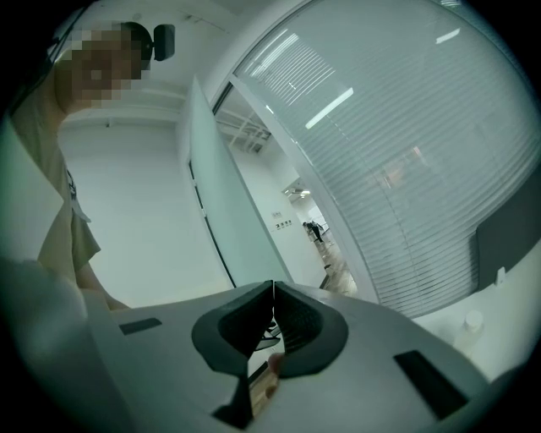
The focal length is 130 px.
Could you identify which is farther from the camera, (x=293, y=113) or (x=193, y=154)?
(x=193, y=154)

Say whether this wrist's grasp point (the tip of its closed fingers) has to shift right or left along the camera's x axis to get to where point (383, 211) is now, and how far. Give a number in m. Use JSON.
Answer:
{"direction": "right", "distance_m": 0.329}

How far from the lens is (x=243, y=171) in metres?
2.172

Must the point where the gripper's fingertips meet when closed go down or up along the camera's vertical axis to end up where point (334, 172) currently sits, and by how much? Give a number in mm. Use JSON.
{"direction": "up", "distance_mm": 199}

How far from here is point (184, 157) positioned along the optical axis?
1137 millimetres

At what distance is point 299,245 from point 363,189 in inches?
81.89

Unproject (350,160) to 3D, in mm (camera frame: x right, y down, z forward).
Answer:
(238, -176, 342)

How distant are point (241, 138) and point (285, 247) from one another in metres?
2.166

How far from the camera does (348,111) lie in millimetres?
305

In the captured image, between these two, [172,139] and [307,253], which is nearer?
[172,139]

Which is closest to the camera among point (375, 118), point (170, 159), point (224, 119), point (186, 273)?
point (375, 118)

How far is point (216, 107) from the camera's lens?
0.745 m

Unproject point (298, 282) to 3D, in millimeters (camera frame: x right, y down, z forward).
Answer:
(395, 1021, 1853)

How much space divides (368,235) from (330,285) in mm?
2334

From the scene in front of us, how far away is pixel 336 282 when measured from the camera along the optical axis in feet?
6.948

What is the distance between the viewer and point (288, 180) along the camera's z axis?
252.7 centimetres

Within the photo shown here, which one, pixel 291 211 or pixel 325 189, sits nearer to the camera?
pixel 325 189

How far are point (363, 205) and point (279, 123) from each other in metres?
0.441

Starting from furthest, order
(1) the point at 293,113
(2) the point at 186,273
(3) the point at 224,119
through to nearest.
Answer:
(3) the point at 224,119 → (2) the point at 186,273 → (1) the point at 293,113

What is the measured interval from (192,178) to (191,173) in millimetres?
57

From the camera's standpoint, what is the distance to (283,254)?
1.915m

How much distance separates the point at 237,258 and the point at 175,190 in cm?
102.1

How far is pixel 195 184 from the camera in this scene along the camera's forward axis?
3.520 ft

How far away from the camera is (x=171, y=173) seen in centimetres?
118.0

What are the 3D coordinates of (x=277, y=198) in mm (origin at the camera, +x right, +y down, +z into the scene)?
(83, -371, 2519)

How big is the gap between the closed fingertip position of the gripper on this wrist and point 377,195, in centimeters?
39.1

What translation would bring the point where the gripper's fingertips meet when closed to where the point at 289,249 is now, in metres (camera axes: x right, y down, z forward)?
(0.271, 0.493, 1.953)
